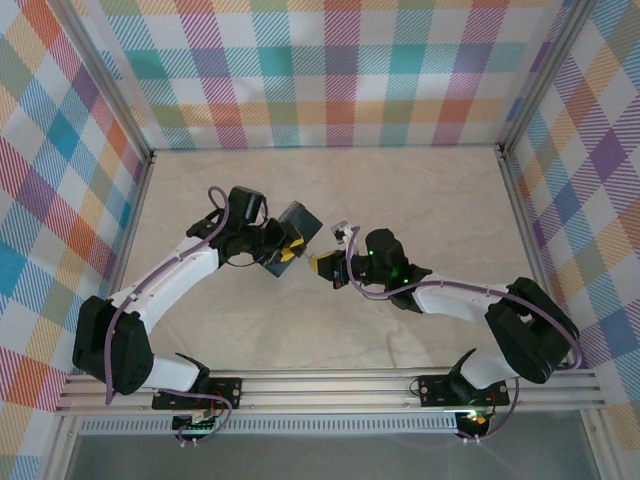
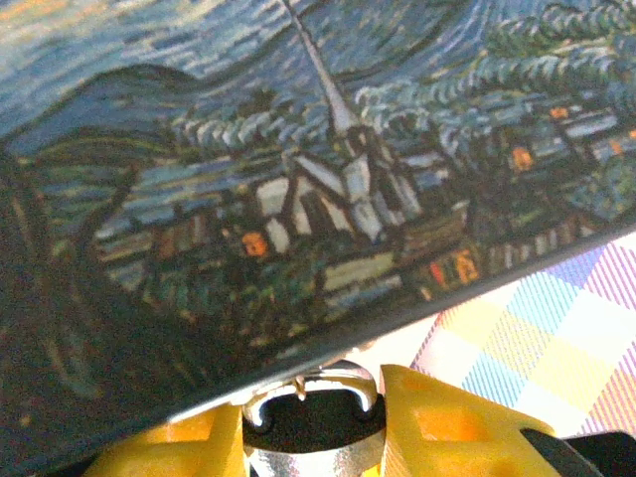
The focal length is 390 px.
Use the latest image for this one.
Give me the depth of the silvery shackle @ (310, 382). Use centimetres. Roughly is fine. 7 cm
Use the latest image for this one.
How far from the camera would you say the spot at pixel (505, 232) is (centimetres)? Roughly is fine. 6 cm
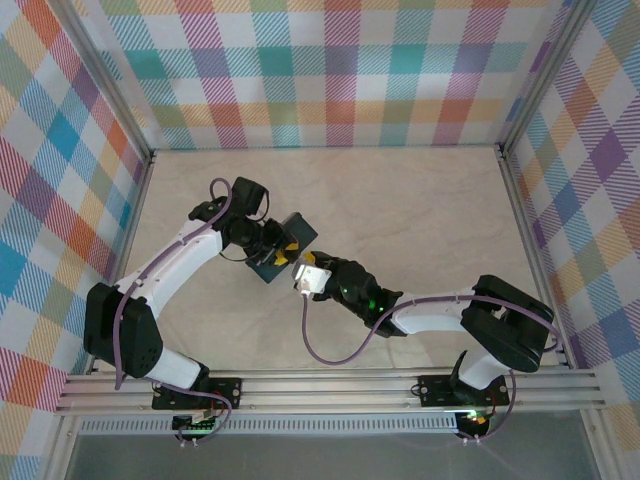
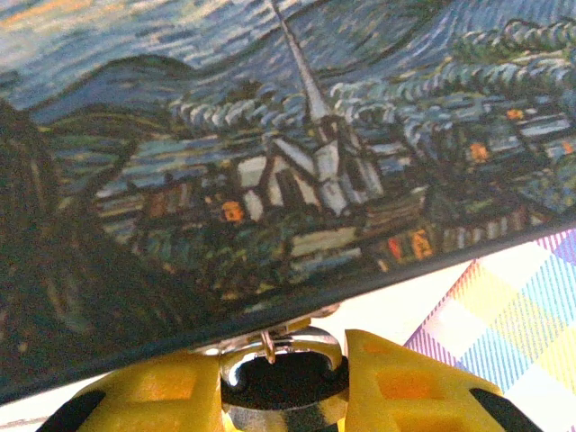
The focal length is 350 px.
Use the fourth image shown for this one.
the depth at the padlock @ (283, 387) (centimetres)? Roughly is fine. 7 cm
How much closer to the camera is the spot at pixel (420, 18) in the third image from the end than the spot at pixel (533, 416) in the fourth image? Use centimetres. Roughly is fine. 53 cm
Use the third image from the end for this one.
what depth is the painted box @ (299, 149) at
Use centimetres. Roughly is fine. 6 cm
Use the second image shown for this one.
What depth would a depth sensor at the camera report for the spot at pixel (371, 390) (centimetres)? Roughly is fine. 7 cm
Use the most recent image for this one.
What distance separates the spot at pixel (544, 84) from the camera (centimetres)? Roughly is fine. 6 cm
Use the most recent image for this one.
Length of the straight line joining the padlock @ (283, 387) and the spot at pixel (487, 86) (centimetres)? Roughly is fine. 7 cm
